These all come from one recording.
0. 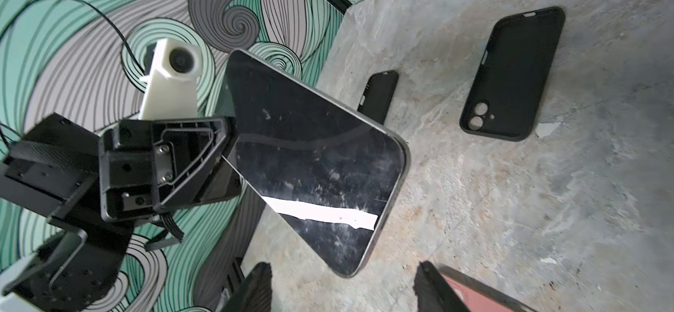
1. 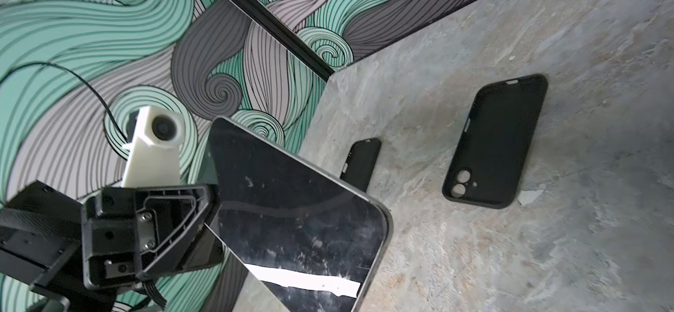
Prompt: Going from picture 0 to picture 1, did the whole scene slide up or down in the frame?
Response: down

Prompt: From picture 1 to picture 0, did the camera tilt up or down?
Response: down

